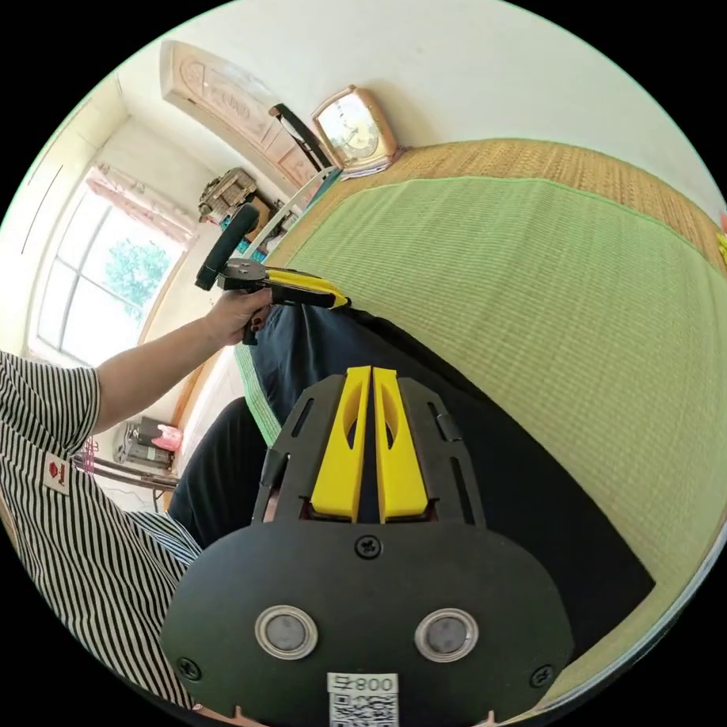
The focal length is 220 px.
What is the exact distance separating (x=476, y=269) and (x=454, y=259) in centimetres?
4.7

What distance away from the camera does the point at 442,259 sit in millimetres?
331

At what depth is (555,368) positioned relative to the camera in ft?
0.60

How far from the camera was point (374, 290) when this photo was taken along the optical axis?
39.0cm

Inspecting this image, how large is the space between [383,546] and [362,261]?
491 millimetres

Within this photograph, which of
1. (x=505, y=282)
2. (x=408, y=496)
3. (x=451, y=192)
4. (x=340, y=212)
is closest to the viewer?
(x=408, y=496)

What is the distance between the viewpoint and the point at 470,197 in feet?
1.16

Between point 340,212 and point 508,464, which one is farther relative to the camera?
point 340,212

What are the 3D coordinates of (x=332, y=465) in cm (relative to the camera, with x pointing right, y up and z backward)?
(-1.1, -3.4, -6.9)

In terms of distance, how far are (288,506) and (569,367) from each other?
0.27 metres

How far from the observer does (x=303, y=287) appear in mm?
313

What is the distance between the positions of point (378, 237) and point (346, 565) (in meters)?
0.54

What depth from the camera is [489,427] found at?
7.75 inches

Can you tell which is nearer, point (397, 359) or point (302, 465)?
point (302, 465)

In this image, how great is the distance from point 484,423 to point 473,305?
0.15 m

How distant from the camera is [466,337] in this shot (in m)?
0.26

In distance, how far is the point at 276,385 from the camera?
0.39 meters

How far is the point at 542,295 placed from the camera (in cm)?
21.7

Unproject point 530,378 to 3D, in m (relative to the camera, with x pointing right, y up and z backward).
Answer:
(0.177, -0.013, -0.197)

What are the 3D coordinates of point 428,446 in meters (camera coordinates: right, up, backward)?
(0.024, -0.030, -0.075)

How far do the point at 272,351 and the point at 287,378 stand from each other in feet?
0.34

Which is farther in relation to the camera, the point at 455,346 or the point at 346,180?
the point at 346,180

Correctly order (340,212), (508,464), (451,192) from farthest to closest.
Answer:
1. (340,212)
2. (451,192)
3. (508,464)
